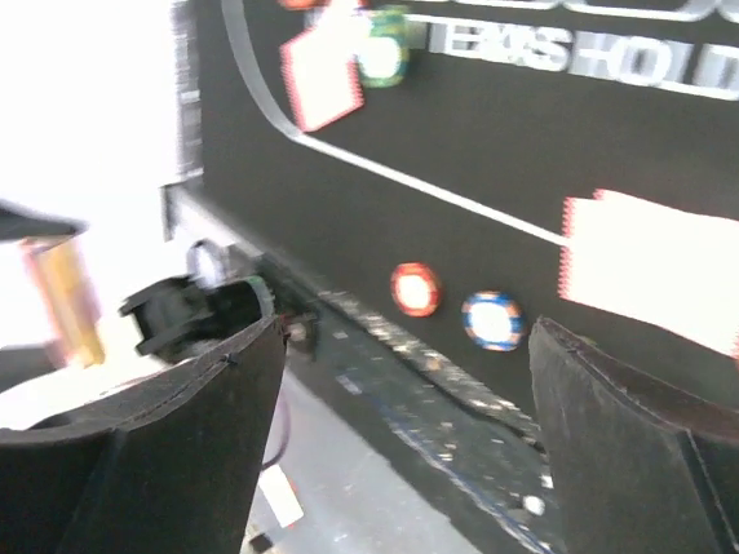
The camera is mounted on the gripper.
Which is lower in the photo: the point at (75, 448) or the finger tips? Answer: the point at (75, 448)
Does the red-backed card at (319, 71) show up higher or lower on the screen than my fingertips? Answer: higher
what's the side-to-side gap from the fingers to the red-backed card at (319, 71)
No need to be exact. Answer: left 0.08 meters
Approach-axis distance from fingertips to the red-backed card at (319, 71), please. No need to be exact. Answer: approximately 0.32 meters
